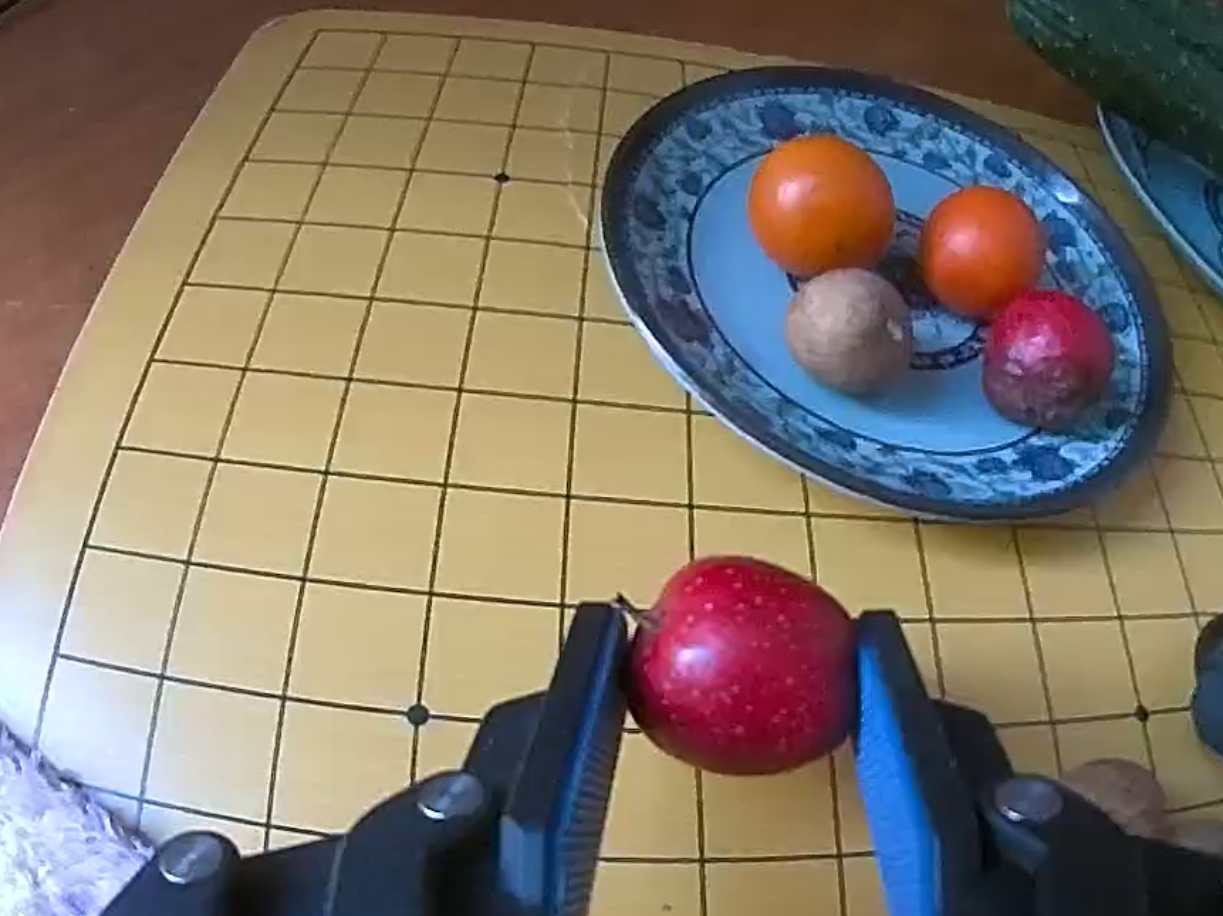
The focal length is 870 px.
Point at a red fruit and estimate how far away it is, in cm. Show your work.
Location: (745, 678)
Endpoints: (629, 665), (854, 665)
Size in the image = 854 - 629 = 225 px
Actual size ≈ 2.9 cm
Depth = focal length * actual size / size in the image = 870 * 2.9 / 225 = 11.2 cm
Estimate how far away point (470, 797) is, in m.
0.078
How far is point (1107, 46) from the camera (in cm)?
24.3
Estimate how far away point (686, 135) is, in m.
0.219
